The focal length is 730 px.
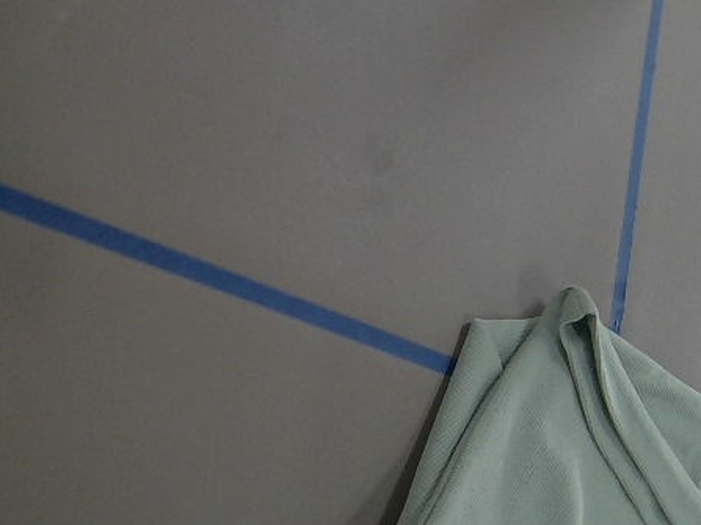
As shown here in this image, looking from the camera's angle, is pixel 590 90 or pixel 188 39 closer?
pixel 188 39

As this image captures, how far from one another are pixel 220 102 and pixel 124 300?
9.8cm

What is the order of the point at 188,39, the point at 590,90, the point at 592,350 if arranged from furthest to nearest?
the point at 590,90 → the point at 592,350 → the point at 188,39

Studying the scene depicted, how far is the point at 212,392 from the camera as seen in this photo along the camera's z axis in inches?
11.42

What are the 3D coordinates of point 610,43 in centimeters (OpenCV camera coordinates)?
(16.0, -13.5, 46.4)

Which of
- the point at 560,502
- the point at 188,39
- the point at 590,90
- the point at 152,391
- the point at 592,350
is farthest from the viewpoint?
the point at 590,90

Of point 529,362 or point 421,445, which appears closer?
point 421,445

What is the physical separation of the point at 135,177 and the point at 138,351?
0.070 m

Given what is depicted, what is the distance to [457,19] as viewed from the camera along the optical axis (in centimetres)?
40.0

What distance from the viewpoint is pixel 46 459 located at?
25.5cm

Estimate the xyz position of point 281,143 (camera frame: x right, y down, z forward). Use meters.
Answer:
(-0.031, -0.054, 0.331)

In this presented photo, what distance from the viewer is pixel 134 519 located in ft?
0.876

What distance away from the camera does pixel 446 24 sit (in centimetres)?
39.5

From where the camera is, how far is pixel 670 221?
18.20 inches

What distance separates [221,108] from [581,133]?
0.222m

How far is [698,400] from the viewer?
0.442 m

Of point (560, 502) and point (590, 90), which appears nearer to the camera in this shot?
point (560, 502)

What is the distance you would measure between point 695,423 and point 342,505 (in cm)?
24.3

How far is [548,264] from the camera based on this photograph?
0.401 m

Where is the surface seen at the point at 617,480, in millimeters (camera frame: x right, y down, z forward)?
(144, 118, 395)

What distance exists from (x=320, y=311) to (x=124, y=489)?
4.36 inches

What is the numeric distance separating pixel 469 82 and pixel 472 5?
4.6 centimetres

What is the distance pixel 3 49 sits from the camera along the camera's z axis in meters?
0.275
